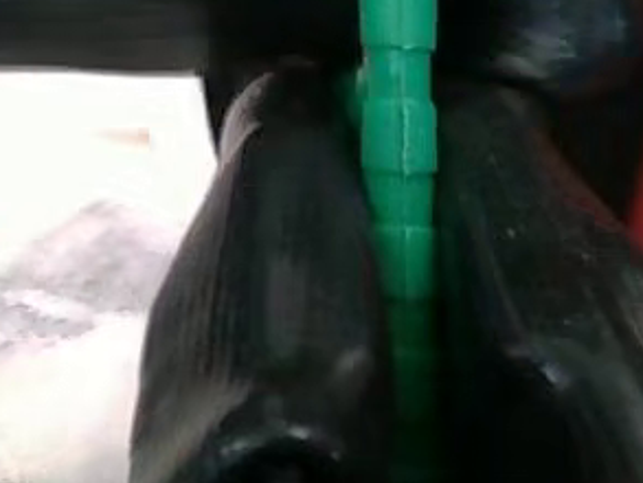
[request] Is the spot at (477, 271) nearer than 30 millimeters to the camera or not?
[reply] No
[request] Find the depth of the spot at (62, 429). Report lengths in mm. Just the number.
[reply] 815
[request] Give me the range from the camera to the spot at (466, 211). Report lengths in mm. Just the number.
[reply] 64
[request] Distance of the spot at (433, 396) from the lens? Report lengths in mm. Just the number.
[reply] 66
